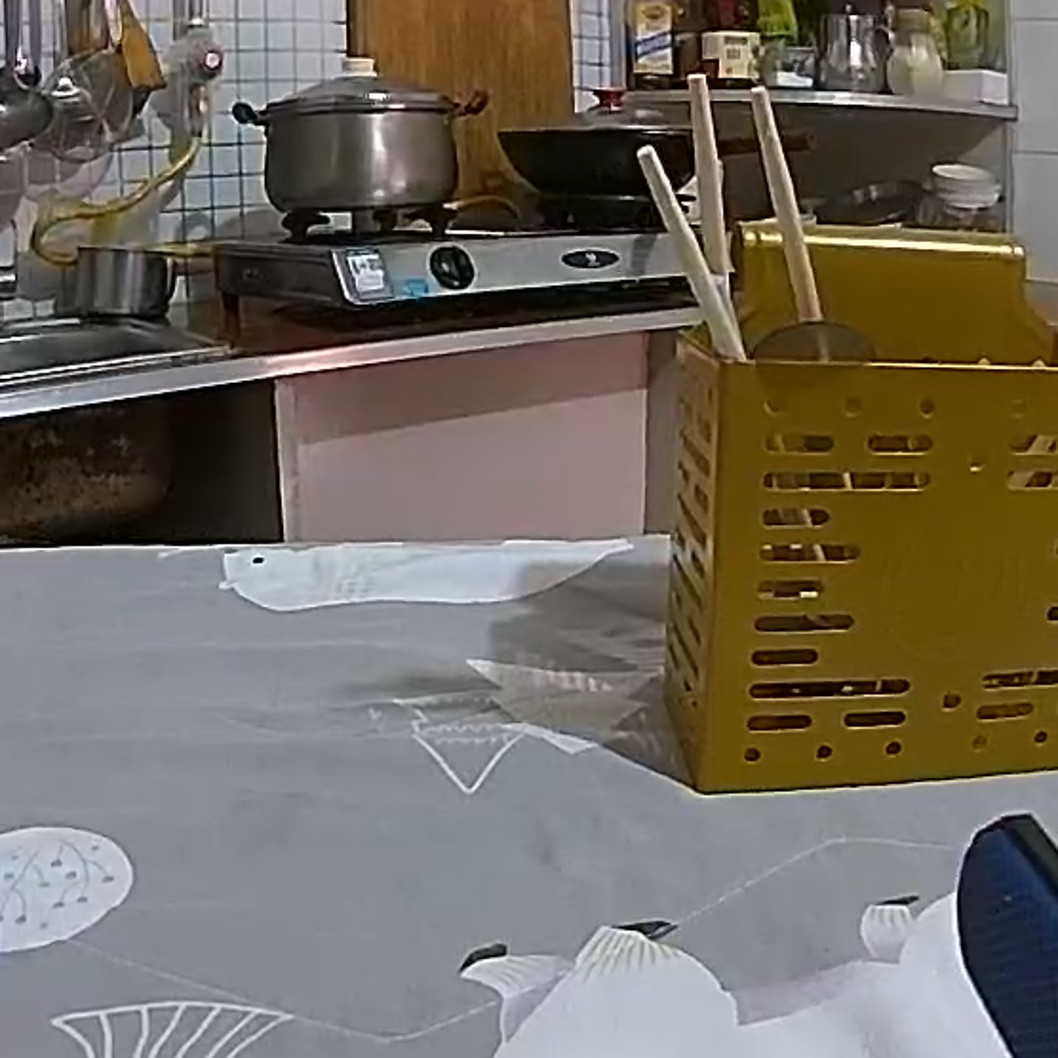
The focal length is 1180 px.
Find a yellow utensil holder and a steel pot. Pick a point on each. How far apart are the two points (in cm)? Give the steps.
Yellow utensil holder: pixel (918, 590), depth ≈ 32.6 cm
Steel pot: pixel (366, 153), depth ≈ 137.1 cm
Gap across the image ≈ 51.7 cm
Depth gap = 137.1 - 32.6 = 104.5 cm
Total distance = sqrt(gap across the image^2 + depth gap^2) = sqrt(51.7^2 + 104.5^2) = 116.6 cm
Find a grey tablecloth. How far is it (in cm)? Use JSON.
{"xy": [280, 819], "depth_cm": 32.7}
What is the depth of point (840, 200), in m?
2.162
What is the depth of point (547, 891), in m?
0.295
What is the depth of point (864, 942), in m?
0.264
